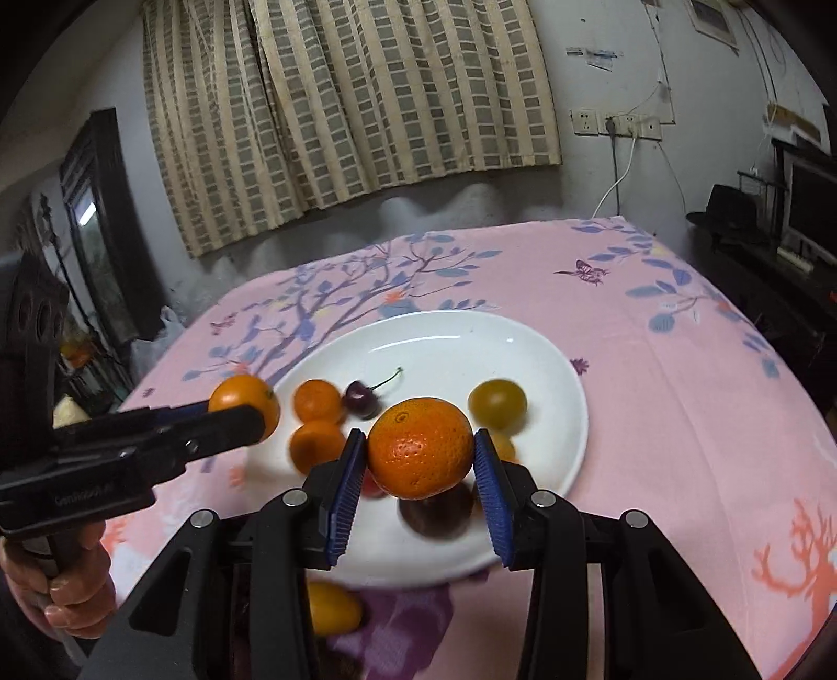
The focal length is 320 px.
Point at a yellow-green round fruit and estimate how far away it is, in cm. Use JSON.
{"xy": [497, 403], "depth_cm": 20.1}
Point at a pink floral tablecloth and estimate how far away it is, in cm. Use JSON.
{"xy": [680, 393], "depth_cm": 18.8}
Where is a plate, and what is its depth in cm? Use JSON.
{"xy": [523, 335], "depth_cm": 26.1}
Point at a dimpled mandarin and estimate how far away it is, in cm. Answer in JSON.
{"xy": [421, 446], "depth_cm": 10.8}
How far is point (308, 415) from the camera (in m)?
0.239
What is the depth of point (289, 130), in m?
0.701
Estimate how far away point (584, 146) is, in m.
0.756
